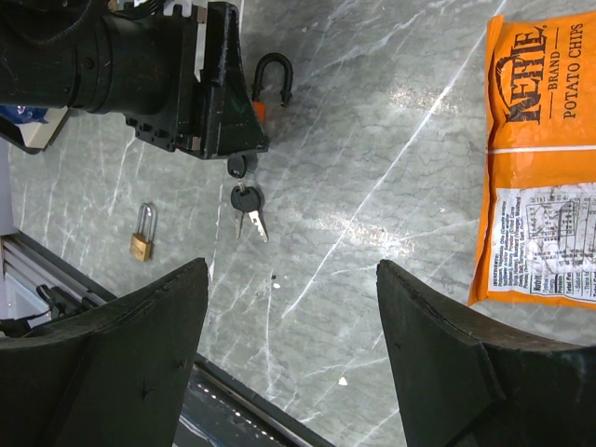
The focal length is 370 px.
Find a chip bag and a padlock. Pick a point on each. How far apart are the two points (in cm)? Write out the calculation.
Chip bag: at (536, 237), depth: about 20.4 cm
Padlock: at (142, 242), depth: about 44.6 cm
Gap in the image plane: about 33.0 cm
Depth gap = 44.6 - 20.4 = 24.2 cm
Straight-line distance = sqrt(gap in the image plane^2 + depth gap^2) = sqrt(33.0^2 + 24.2^2) = 40.9 cm
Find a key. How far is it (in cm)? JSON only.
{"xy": [245, 200], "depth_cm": 34.9}
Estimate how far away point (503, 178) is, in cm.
21.0
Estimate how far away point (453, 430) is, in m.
0.073
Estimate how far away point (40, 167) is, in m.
0.576
